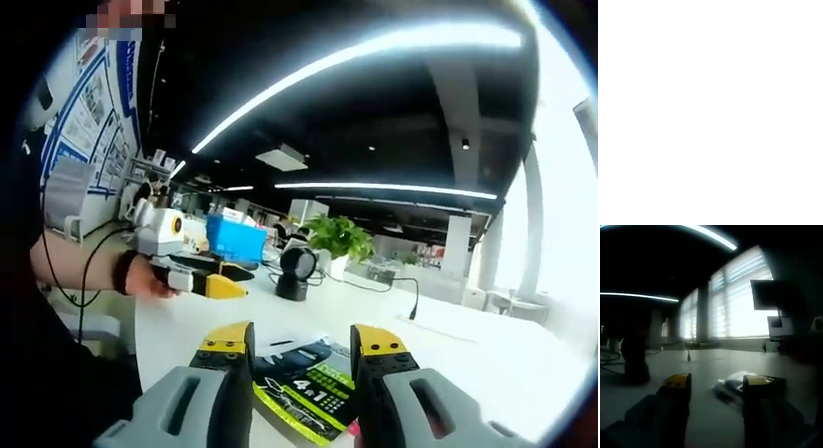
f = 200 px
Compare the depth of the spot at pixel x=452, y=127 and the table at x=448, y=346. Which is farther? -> spot at pixel x=452, y=127
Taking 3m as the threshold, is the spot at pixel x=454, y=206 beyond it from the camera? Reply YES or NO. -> YES.
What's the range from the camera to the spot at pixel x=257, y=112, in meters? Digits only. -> 2.92
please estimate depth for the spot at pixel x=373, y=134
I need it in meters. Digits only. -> 2.78
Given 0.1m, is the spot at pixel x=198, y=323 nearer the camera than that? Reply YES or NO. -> NO.
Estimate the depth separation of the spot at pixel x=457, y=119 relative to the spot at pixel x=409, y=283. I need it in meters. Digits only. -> 0.61
